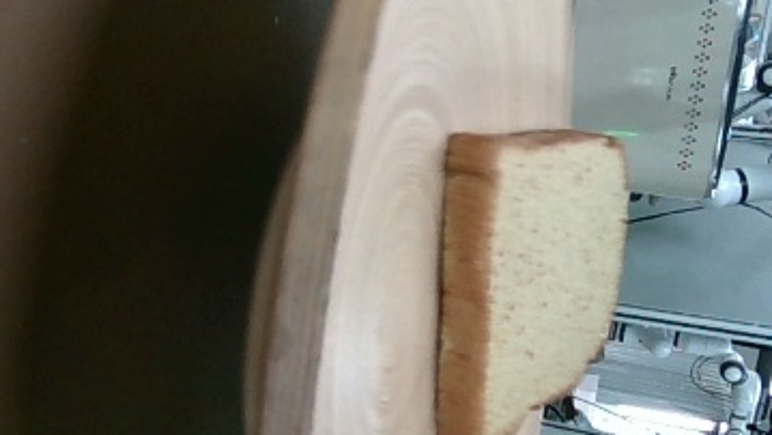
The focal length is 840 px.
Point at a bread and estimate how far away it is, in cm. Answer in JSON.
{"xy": [532, 199], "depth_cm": 25.4}
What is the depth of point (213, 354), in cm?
21.0
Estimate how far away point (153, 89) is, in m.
0.167
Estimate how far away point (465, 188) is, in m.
0.240
